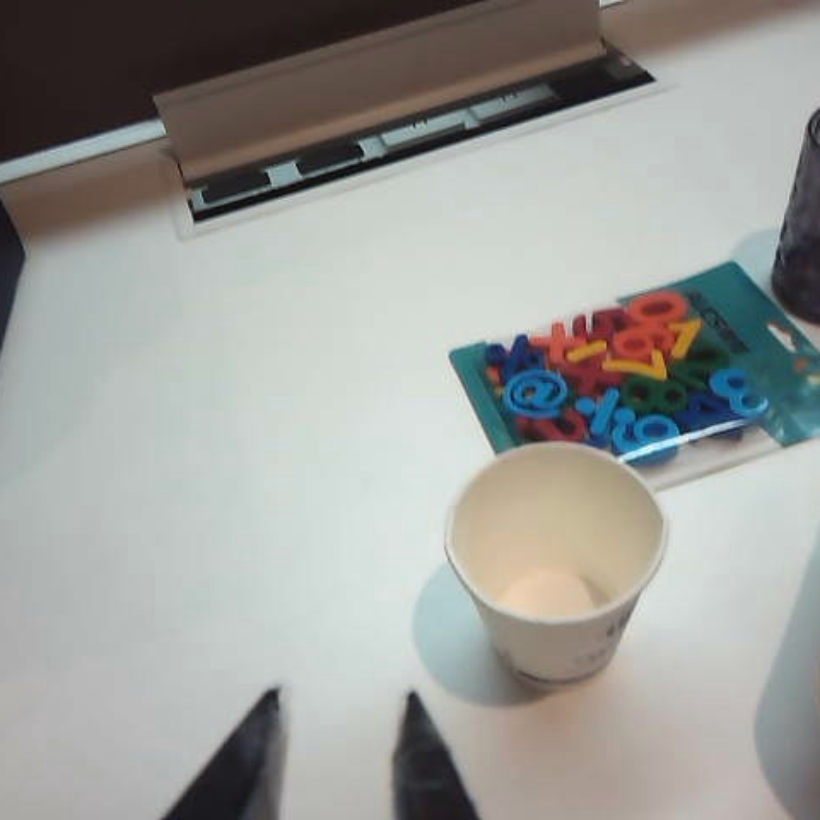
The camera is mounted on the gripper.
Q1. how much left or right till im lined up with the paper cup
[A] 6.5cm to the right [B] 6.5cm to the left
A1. A

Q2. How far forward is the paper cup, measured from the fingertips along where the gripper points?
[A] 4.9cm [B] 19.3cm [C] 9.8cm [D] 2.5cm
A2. B

